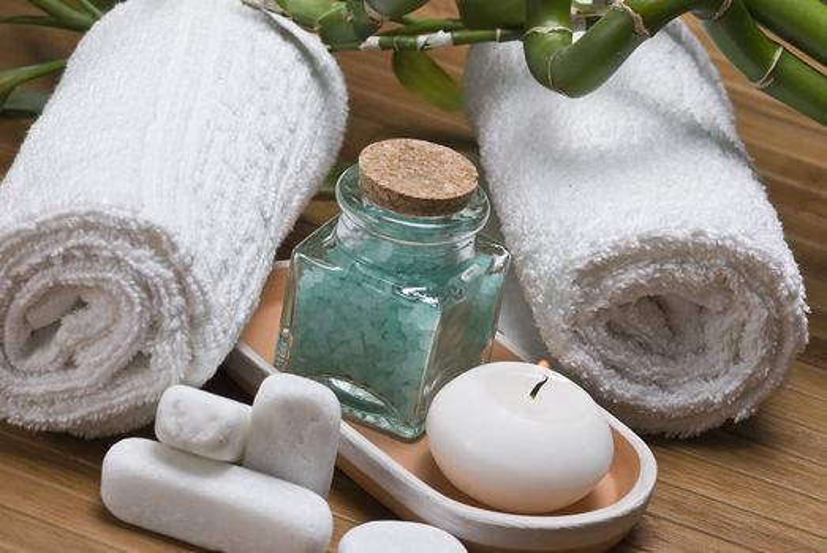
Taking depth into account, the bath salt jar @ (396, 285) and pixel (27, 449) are 13.0cm apart.
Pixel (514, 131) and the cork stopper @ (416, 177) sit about 12.9cm from each other.
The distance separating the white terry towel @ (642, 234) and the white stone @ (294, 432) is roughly 14.2cm.
